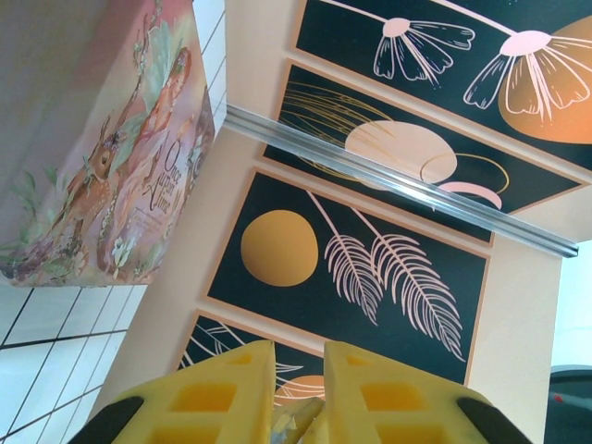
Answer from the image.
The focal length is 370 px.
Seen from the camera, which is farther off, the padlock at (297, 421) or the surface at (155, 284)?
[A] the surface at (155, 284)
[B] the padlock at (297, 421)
A
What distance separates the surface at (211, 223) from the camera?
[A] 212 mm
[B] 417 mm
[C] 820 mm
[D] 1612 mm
C
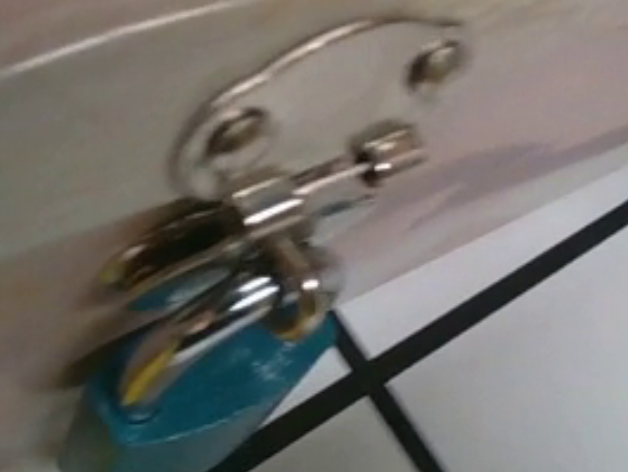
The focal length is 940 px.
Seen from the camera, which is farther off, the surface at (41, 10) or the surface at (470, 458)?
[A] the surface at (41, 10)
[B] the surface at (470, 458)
B
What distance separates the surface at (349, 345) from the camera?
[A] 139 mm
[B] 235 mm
A
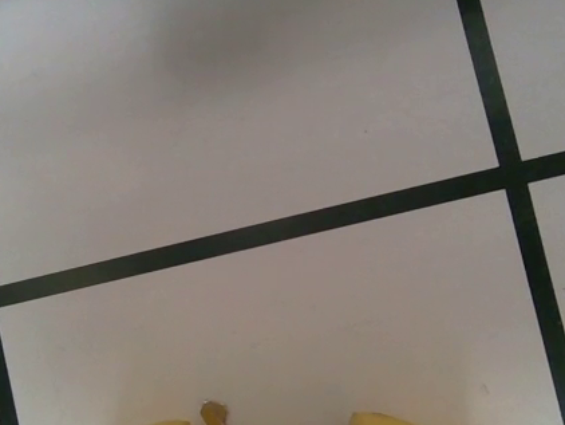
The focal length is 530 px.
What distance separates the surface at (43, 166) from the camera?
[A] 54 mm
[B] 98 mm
B
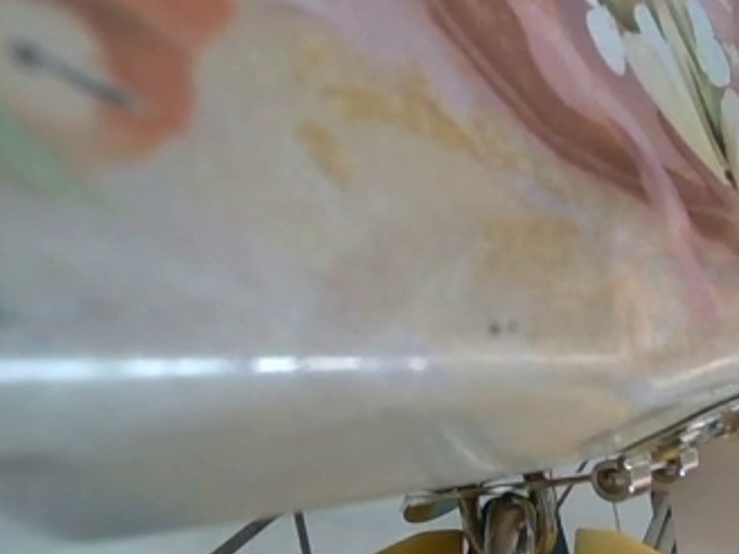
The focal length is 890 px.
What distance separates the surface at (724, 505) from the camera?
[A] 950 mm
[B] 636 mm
B
